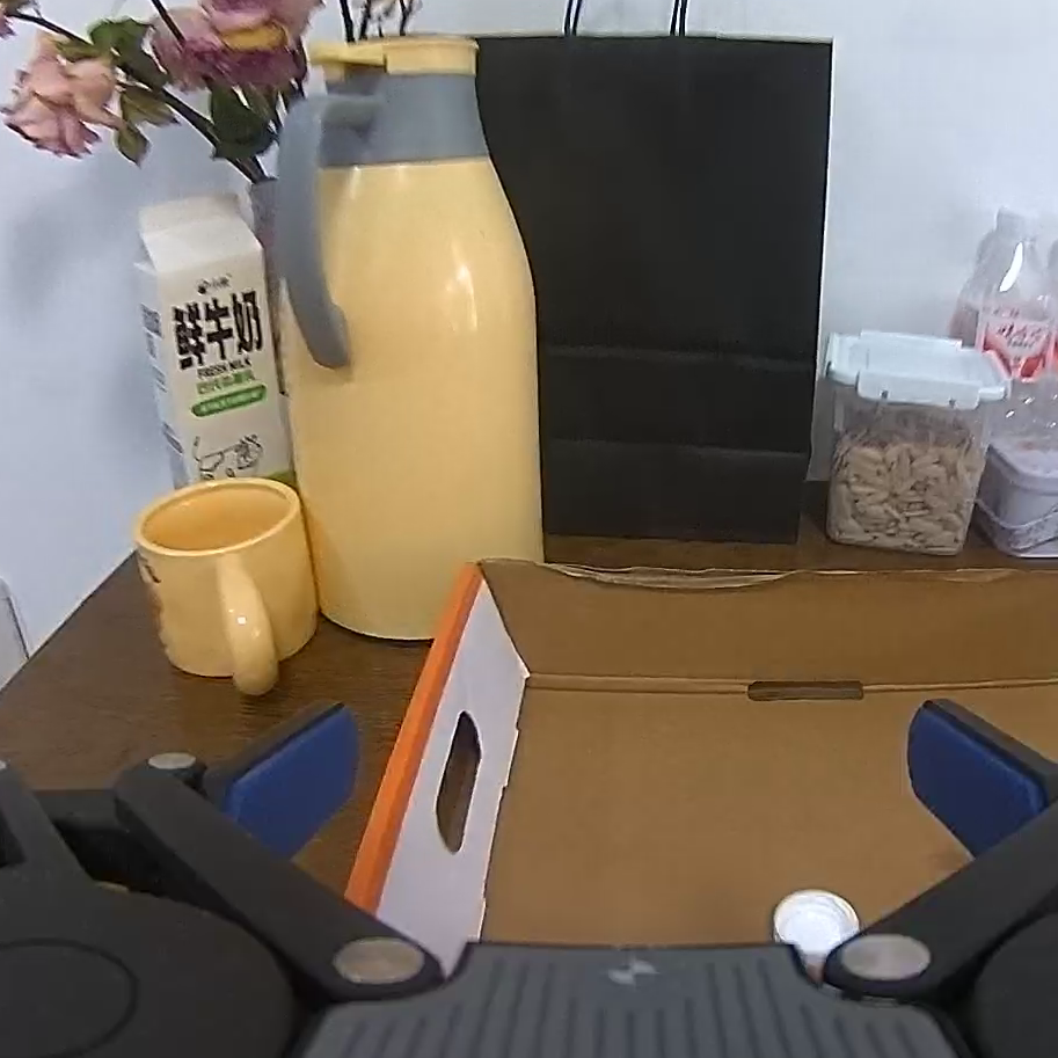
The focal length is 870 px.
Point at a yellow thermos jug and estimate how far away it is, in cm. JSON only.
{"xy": [406, 319], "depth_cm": 39.2}
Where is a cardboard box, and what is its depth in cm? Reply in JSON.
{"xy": [688, 753], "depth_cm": 38.1}
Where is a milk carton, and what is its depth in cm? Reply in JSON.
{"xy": [206, 308], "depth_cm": 47.3}
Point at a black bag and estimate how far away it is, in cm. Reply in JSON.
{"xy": [663, 167], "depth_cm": 49.8}
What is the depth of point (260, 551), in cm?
40.1
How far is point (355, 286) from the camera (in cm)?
38.2
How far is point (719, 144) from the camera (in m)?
0.487
